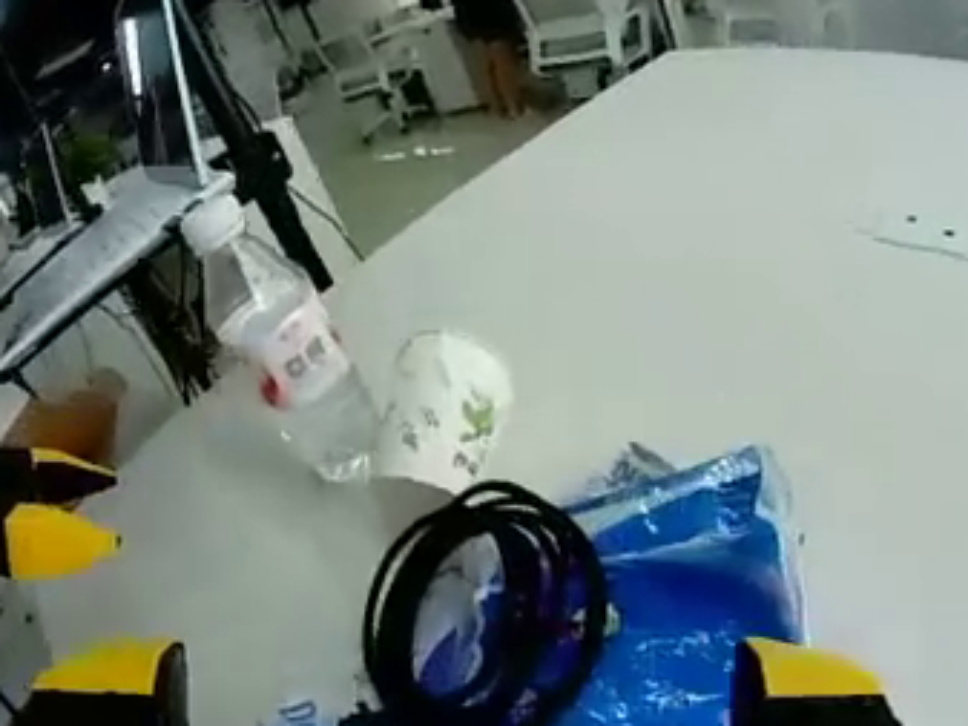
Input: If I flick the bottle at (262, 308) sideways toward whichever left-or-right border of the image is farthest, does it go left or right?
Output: right
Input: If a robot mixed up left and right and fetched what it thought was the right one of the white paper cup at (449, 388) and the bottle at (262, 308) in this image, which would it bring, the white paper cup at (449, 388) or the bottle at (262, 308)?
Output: the bottle
